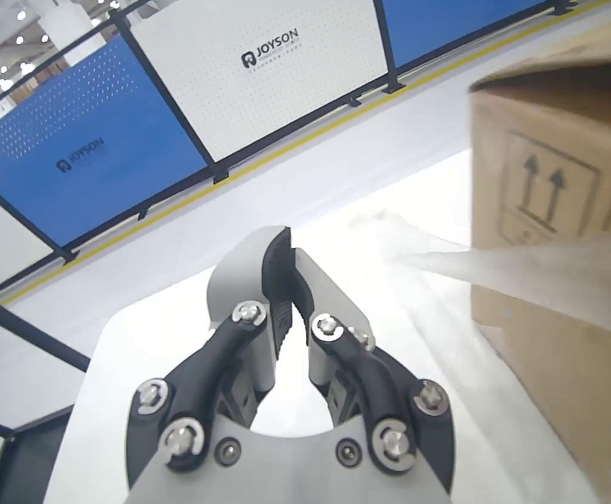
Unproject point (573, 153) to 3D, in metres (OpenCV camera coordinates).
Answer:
(0.069, -0.025, 0.072)

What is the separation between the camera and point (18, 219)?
189.7 cm

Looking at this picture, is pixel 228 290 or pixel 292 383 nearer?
pixel 228 290

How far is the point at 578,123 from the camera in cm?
6.8

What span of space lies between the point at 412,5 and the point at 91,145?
7.746 feet

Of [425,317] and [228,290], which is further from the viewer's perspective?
[425,317]

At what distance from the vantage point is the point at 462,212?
0.278 meters

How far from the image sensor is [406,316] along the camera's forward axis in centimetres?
22.8

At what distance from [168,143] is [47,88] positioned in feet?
2.484

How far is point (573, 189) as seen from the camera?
3.02 inches

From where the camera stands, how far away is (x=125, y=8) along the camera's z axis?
1.513 metres

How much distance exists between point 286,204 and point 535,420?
1527mm

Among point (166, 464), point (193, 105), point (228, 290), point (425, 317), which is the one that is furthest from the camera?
point (193, 105)

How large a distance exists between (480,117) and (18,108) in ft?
8.207

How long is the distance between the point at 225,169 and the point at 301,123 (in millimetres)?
697

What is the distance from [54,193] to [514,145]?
262.6 centimetres

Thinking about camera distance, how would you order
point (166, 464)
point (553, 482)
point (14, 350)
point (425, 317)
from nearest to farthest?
point (166, 464) < point (553, 482) < point (425, 317) < point (14, 350)

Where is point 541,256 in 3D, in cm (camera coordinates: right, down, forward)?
(8.3, 0.2, 10.1)

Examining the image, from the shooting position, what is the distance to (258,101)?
2014 millimetres

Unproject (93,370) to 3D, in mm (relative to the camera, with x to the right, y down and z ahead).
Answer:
(-253, 141, 317)

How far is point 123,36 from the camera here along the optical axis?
1.565 metres

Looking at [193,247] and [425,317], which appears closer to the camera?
[425,317]

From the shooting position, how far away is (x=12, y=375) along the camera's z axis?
1.304m
